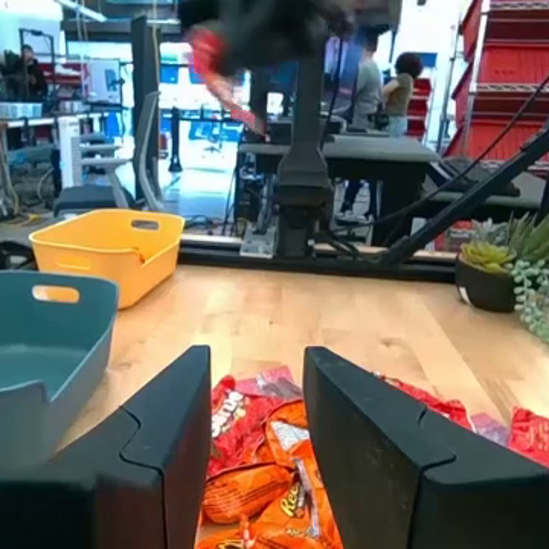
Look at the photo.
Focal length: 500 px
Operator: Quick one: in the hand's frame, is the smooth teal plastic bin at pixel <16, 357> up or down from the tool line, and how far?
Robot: down by 17.4 cm
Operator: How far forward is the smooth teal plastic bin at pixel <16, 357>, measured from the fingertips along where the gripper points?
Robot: 32.0 cm
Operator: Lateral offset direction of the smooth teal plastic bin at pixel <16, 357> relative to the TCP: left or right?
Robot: left
